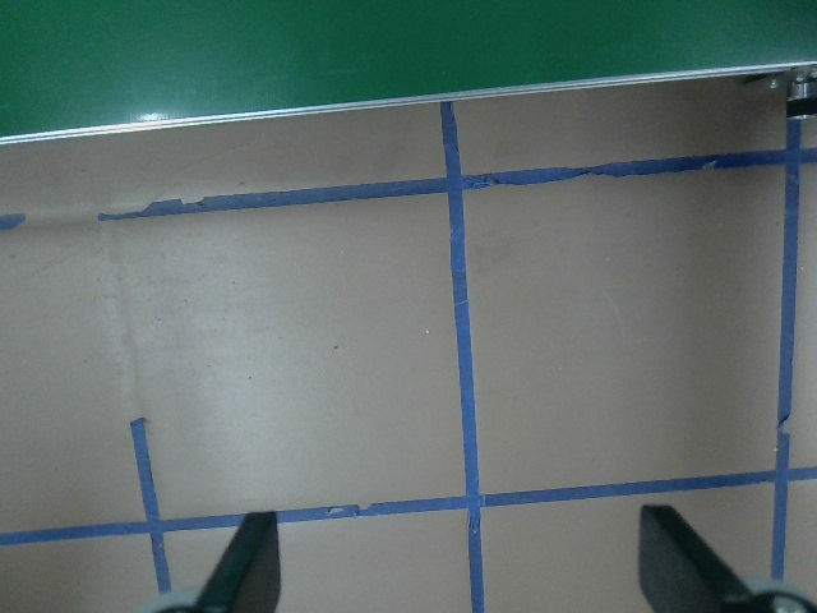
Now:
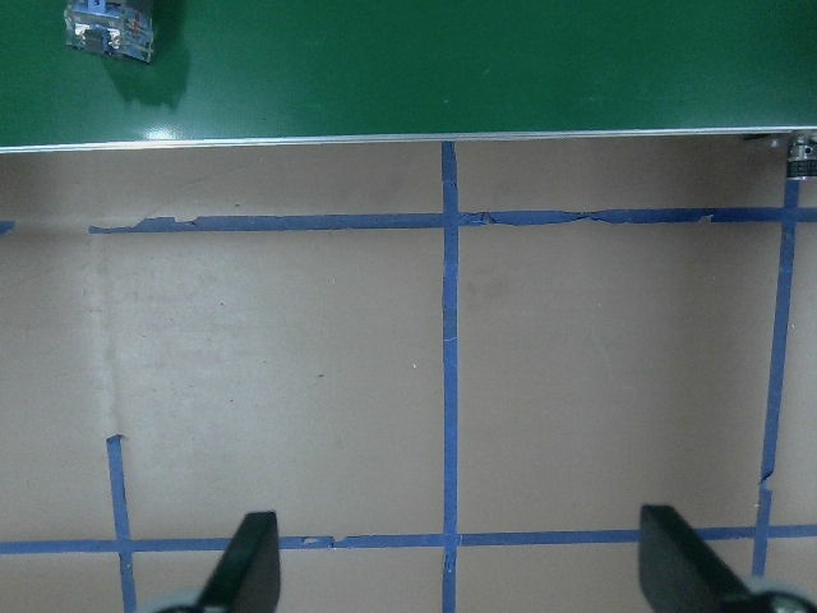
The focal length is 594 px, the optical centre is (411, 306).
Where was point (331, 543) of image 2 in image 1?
[356, 511]
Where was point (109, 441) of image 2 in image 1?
[132, 424]
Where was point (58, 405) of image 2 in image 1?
[80, 392]
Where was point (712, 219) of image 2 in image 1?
[716, 165]
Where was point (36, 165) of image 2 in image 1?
[41, 156]
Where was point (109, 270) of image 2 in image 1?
[120, 255]
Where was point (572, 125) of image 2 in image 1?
[570, 76]
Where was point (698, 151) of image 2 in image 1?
[698, 97]
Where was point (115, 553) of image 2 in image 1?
[146, 534]
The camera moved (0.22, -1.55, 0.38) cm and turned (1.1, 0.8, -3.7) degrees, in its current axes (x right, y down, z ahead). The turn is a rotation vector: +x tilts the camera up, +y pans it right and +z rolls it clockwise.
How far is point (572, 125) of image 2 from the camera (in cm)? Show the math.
In image 1: (570, 76)
Lens distortion: small
With the camera's turn undone = (570, 76) rotated by (-1.1, -0.8, 3.7) degrees = (574, 100)
Parallax in y = 100 − 125 = -25 px
Pixels from centre = 100 − 306 = -206 px
Depth = (focal length × move down − pixels from centre × move ahead) / parallax = (594 × (-1.55) − (-206) × 0.38) / (-25) = (-920.7 − (-78.28)) / (-25) = -842.42 / (-25) = 33.7 cm
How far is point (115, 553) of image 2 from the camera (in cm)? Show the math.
In image 1: (146, 534)
Lens distortion: small
With the camera's turn undone = (146, 534) rotated by (-1.1, -0.8, 3.7) degrees = (119, 531)
Parallax in y = 531 − 553 = -22 px
Pixels from centre = 531 − 306 = 225 px
Depth = (focal length × move down − pixels from centre × move ahead) / parallax = (594 × (-1.55) − 225 × 0.38) / (-22) = (-920.7 − 85.5) / (-22) = -1006.2 / (-22) = 45.7 cm
